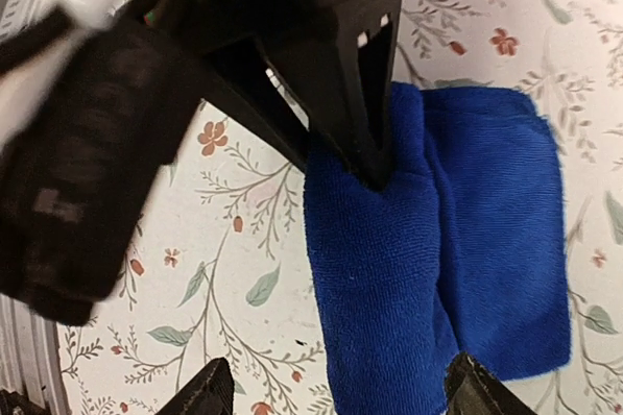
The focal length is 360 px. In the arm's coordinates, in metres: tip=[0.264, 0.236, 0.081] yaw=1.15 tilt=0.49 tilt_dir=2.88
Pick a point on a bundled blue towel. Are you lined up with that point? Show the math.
Bundled blue towel: at (436, 266)
Spot straight below the gripper: (344, 349)
Offset right in the image ≈ 0.034 m
Offset up in the image ≈ 0.027 m
Image right, in the arm's axes = (cos(yaw), sin(yaw)) = (cos(1.15), sin(1.15)) = (0.408, 0.913)
Image up, in the arm's axes = (-sin(yaw), cos(yaw)) = (-0.913, 0.408)
Move = offset right × image right + offset up × image up = 0.034 × (0.408, 0.913) + 0.027 × (-0.913, 0.408) = (-0.011, 0.042) m
New position = tip + move = (0.264, 0.236) + (-0.011, 0.042) = (0.253, 0.278) m
Length of the move = √((-0.011)² + 0.042²) = 0.043 m
Lined up (within 0.02 m)? 0.043 ≥ 0.02, so no
